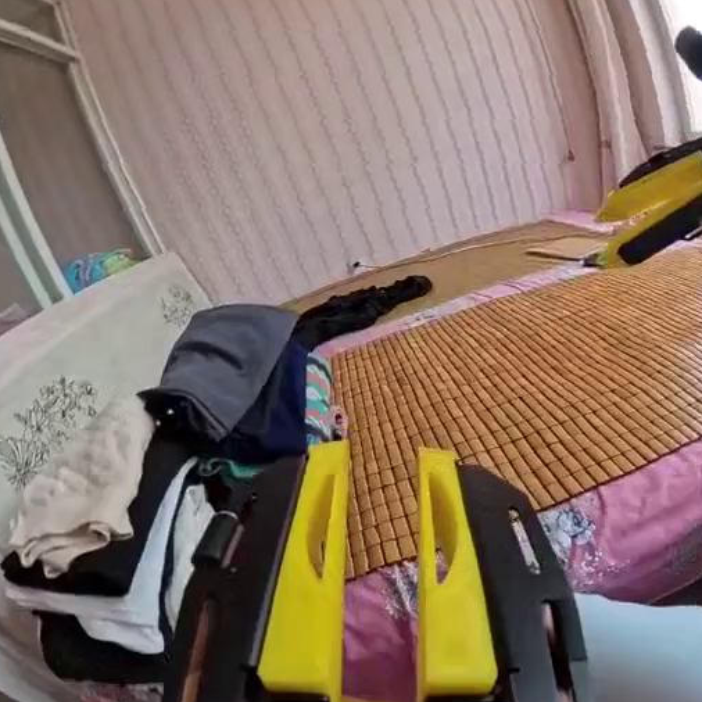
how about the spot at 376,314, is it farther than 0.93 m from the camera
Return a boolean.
True
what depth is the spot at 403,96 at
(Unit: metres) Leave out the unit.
1.868
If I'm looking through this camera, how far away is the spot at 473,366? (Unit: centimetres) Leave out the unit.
96.3
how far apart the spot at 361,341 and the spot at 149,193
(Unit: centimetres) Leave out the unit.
147.1
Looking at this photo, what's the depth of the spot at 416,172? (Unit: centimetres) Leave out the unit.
204.4
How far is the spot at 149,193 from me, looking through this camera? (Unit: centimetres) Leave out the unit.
188.3
